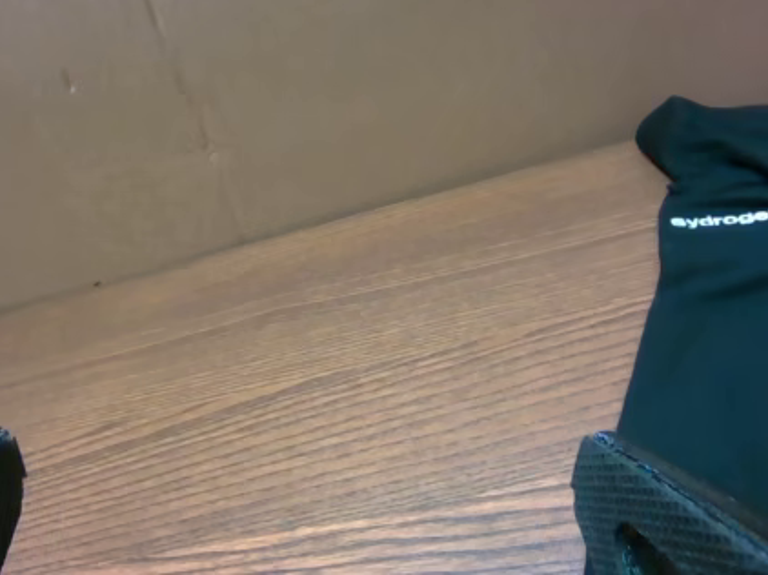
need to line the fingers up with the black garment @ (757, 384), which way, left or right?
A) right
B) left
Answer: A)
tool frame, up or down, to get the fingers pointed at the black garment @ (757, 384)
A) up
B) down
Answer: B)
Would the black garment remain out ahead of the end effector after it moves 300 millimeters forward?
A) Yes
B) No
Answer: B)
